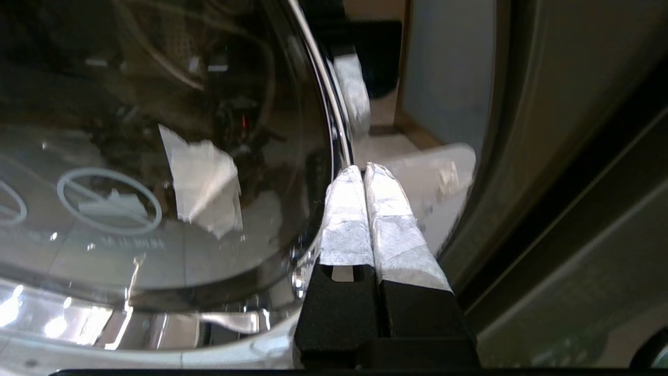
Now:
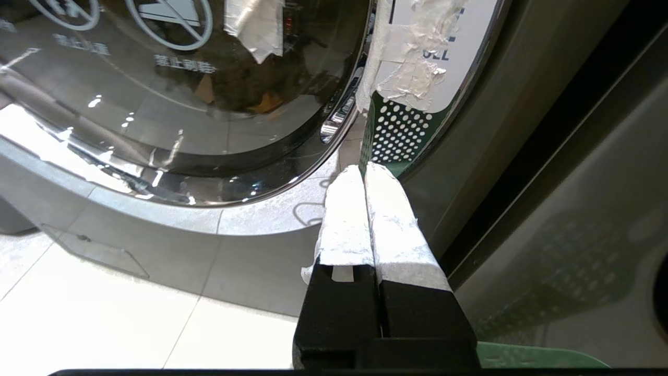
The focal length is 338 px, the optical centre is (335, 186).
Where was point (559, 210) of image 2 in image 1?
[534, 308]
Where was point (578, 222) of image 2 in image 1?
[553, 318]
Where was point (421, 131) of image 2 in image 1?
hidden
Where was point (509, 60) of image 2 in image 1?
[473, 205]
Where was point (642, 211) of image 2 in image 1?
[611, 312]
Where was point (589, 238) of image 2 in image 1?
[566, 329]
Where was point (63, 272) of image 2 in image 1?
out of view
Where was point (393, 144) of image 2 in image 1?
hidden
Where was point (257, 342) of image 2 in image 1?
out of view
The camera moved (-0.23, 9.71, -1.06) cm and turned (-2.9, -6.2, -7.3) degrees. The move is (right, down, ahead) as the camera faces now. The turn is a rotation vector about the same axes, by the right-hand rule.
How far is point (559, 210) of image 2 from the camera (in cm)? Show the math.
In image 1: (534, 308)
Lens distortion: small
Without the rotation = (534, 308) rotated by (2.9, 6.2, 7.3) degrees = (565, 325)
Parallax in y = 325 - 210 = 115 px
Pixels from centre = 325 - 186 = 139 px
Depth = (focal length * move down - pixels from centre * move ahead) / parallax = (338 * 9.71 - 139 * (-1.06)) / 115 = (3281.98 - (-147.34)) / 115 = 3429.32 / 115 = 29.8 cm
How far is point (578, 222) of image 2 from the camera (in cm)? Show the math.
In image 1: (553, 318)
Lens distortion: small
Without the rotation = (553, 318) rotated by (2.9, 6.2, 7.3) degrees = (584, 338)
Parallax in y = 338 - 222 = 116 px
Pixels from centre = 338 - 186 = 152 px
Depth = (focal length * move down - pixels from centre * move ahead) / parallax = (338 * 9.71 - 152 * (-1.06)) / 116 = (3281.98 - (-161.12)) / 116 = 3443.1 / 116 = 29.7 cm
